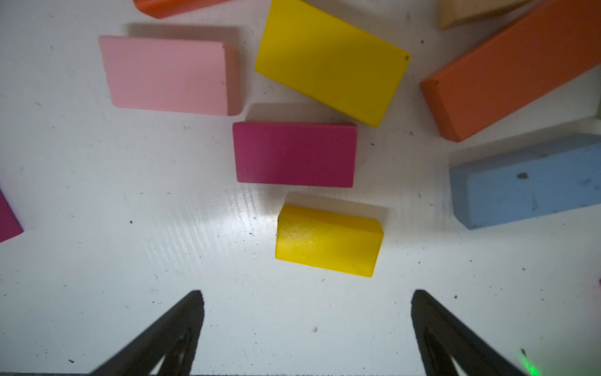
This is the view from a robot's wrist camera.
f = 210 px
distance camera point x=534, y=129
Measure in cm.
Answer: 11
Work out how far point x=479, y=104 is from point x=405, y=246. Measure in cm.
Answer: 8
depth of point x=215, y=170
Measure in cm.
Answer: 12
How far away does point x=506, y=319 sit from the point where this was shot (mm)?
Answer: 138
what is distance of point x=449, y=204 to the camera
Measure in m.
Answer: 0.12
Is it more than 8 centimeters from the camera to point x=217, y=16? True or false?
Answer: True.
